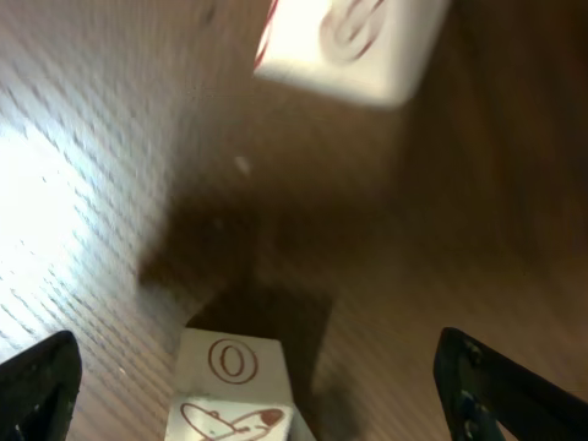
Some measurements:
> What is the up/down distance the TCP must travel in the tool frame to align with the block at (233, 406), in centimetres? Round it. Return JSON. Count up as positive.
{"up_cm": -1}
